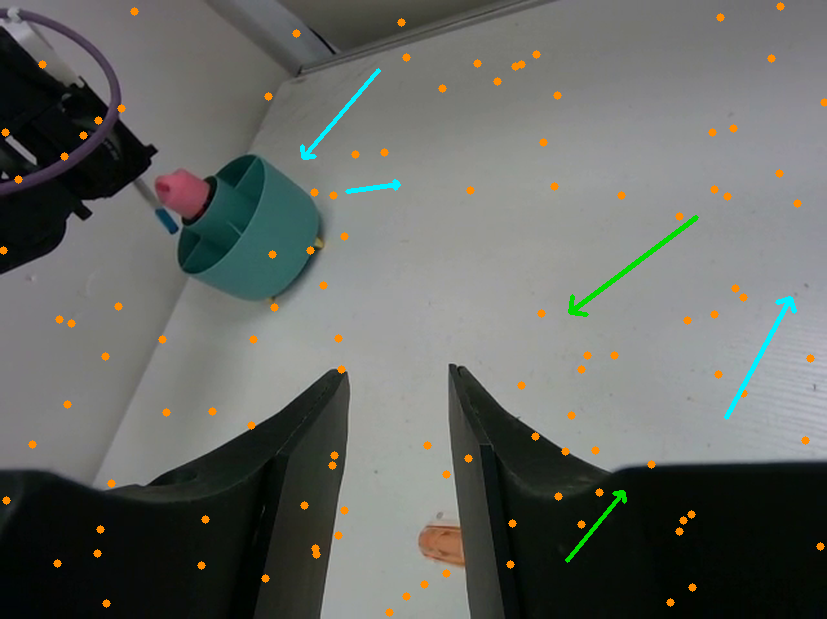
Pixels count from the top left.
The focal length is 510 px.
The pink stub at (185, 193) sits 429 millimeters from the gripper's fingertips.
